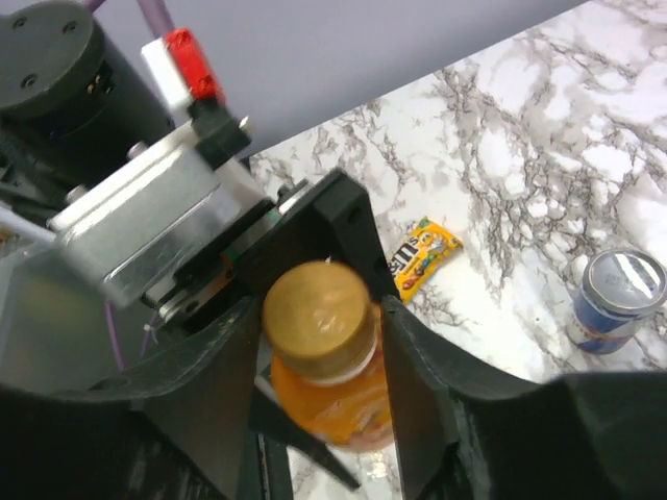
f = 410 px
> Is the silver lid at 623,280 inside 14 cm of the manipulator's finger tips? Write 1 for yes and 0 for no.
0
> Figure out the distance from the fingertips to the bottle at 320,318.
The gap is 0.011 m.
